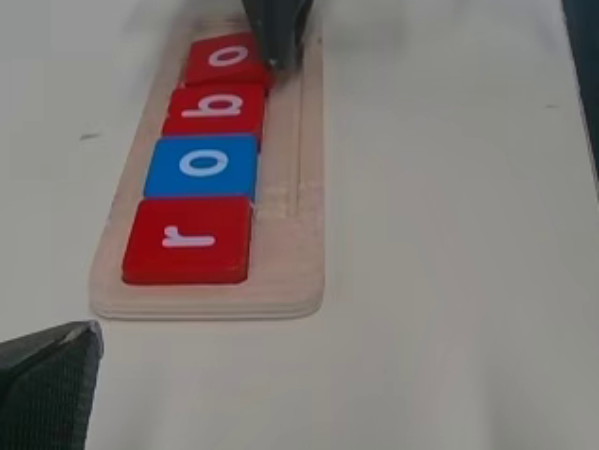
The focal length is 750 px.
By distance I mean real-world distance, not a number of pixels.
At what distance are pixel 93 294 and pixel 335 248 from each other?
6.5 cm

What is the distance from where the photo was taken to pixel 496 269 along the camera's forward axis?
19.5cm

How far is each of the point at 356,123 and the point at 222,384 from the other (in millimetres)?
112

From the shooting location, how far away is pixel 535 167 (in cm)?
22.7

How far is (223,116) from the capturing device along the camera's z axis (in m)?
0.241

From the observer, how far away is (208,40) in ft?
0.946

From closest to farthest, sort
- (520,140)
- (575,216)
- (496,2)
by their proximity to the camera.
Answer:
(575,216), (520,140), (496,2)

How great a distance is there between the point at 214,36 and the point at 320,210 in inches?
4.79

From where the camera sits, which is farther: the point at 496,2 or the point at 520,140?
the point at 496,2

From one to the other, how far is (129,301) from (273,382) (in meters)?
0.044

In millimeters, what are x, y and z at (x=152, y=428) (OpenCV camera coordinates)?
(-32, 45, 162)

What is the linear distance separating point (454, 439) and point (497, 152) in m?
0.107

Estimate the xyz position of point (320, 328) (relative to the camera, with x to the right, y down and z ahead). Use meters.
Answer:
(0.005, 0.025, 0.183)

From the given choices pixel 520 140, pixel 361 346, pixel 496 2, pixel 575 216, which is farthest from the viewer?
pixel 496 2

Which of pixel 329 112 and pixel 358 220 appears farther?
pixel 329 112

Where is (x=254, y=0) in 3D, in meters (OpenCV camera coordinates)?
(-0.016, -0.077, 0.261)

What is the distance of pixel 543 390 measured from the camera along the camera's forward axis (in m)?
0.165

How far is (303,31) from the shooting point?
274mm

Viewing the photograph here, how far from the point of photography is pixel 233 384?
0.558 feet

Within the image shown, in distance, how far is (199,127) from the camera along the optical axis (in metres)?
0.236

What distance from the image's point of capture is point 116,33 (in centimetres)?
31.3

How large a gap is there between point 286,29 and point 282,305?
0.116 m

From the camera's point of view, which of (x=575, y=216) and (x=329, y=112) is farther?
(x=329, y=112)
